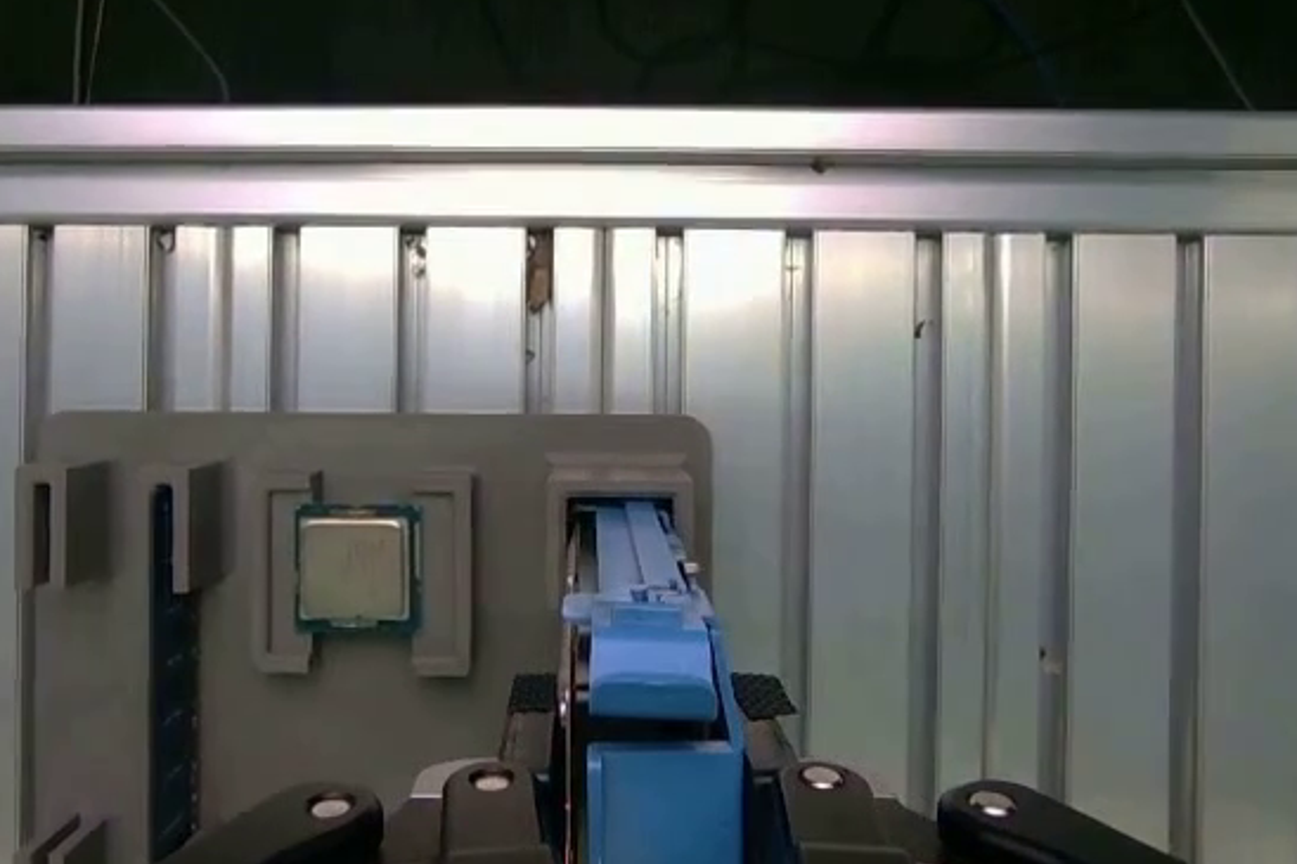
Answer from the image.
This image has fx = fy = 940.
width of the square CPU chip in scene - 35 mm
distance from camera to the square CPU chip - 272 mm
